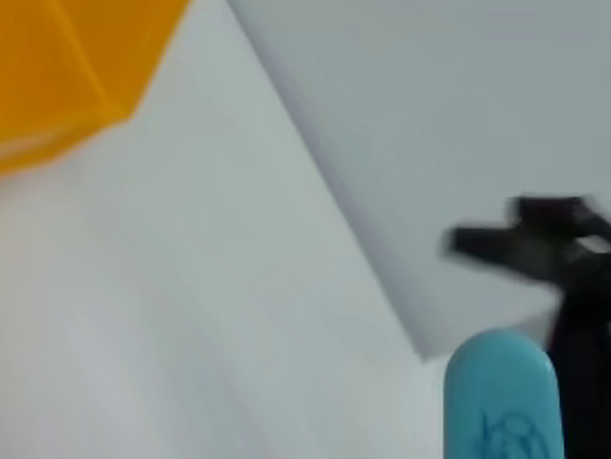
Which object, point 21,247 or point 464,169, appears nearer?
point 21,247

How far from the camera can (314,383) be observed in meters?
0.682

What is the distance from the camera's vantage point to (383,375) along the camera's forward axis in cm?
75.6

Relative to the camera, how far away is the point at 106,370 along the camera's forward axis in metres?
0.534

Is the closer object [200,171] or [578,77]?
[200,171]

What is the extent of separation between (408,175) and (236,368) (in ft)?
0.755

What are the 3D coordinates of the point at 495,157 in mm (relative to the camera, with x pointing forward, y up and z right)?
(792, 41, 108)

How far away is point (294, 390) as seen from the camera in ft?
2.169

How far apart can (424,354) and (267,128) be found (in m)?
0.174

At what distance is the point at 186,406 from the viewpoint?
57.3 centimetres

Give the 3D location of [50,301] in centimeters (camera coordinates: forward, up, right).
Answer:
(52.2, -2.8, -9.8)

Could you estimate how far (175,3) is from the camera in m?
0.495

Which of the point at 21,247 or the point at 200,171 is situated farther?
the point at 200,171

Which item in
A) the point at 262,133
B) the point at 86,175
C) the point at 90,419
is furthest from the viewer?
the point at 262,133

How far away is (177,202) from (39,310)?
14.3cm

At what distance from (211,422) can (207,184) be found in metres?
0.140

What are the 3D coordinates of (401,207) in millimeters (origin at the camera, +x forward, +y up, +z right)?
(816, 13, 57)

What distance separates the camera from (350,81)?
2.642 feet

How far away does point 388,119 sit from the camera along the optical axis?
2.641ft

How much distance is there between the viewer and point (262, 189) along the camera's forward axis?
0.730 meters

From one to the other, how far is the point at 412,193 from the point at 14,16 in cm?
35.8

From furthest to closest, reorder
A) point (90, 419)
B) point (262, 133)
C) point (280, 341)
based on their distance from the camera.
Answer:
point (262, 133), point (280, 341), point (90, 419)

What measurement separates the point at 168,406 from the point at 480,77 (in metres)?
0.313
